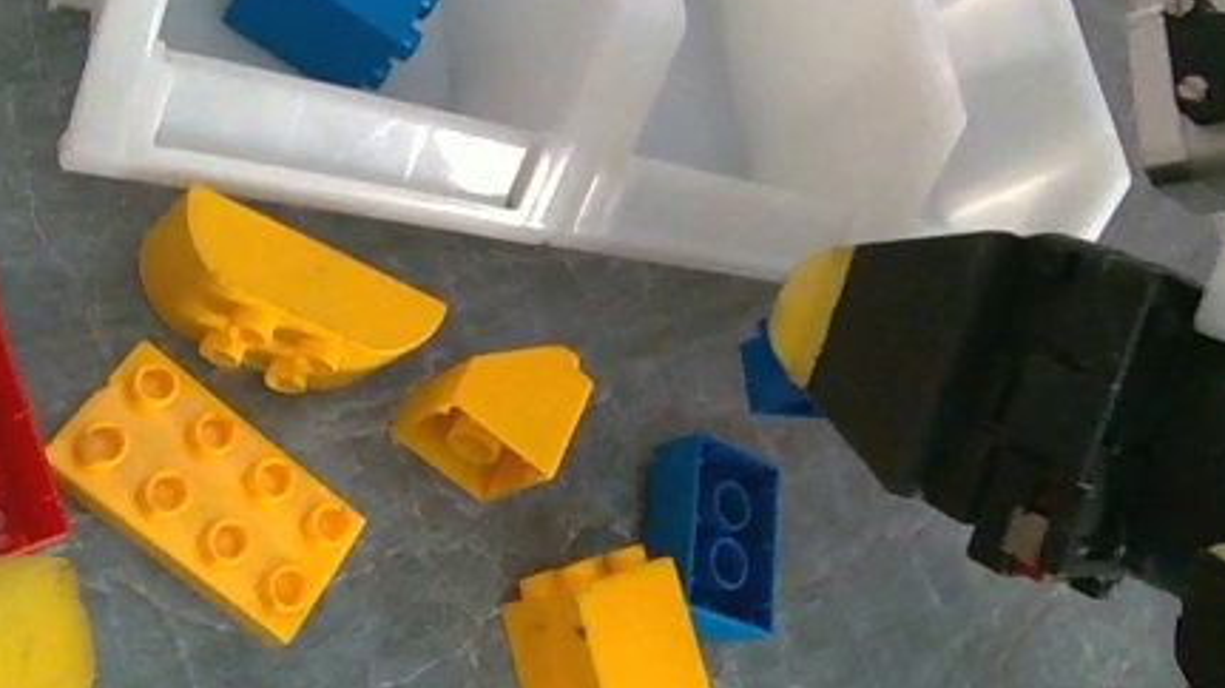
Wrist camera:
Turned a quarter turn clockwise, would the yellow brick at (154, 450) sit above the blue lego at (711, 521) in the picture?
Yes.
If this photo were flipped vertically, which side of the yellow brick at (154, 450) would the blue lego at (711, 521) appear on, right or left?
Right.
